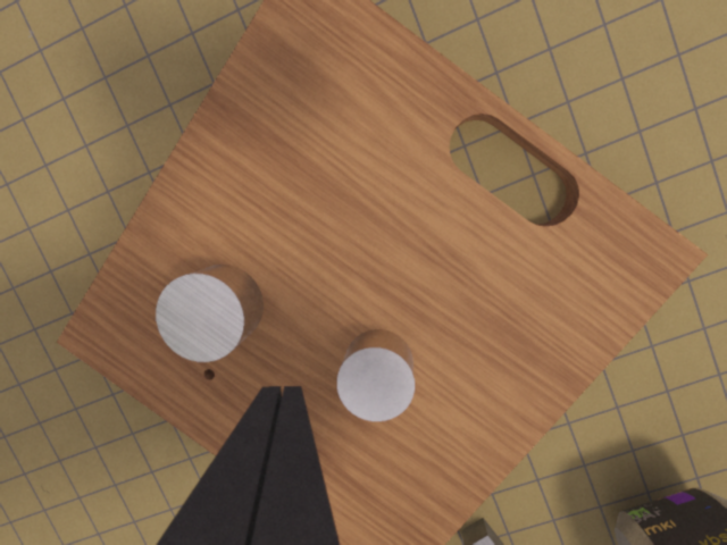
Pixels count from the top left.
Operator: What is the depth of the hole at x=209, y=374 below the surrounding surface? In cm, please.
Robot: Around 0.6 cm.
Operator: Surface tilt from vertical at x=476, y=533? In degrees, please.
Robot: Around 0 deg.
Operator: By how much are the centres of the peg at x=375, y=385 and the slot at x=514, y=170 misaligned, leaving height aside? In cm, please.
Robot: Around 8.3 cm.
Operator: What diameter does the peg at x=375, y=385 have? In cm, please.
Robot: Around 2.5 cm.
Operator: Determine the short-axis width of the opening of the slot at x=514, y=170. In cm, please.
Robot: Around 2.1 cm.
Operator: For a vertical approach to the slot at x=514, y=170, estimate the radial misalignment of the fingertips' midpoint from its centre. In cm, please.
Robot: Around 8.8 cm.
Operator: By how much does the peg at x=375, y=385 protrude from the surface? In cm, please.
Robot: Around 2.1 cm.
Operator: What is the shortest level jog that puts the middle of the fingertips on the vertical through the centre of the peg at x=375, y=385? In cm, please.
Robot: Around 2.3 cm.
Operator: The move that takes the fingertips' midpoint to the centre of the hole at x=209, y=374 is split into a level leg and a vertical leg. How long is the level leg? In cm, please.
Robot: Around 4.9 cm.
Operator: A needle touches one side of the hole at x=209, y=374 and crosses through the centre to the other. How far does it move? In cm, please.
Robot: Around 0.4 cm.
